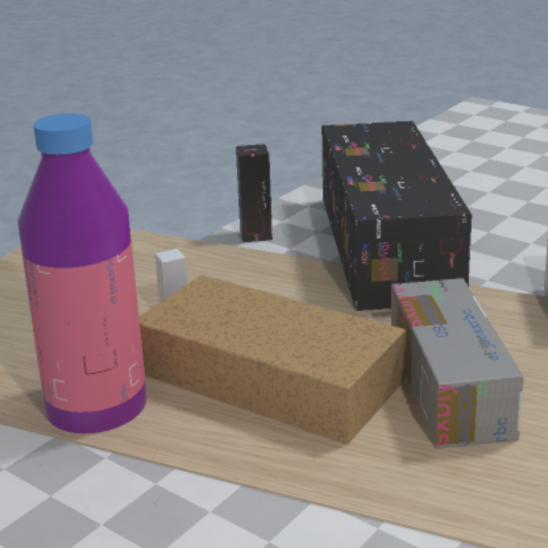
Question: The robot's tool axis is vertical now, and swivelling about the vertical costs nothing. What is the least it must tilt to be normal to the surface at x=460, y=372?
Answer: 0 degrees

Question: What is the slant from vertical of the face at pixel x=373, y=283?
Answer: 0 degrees

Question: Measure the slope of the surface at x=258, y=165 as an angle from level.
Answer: 90 degrees

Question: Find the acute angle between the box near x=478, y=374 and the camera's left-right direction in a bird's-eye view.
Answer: 84 degrees

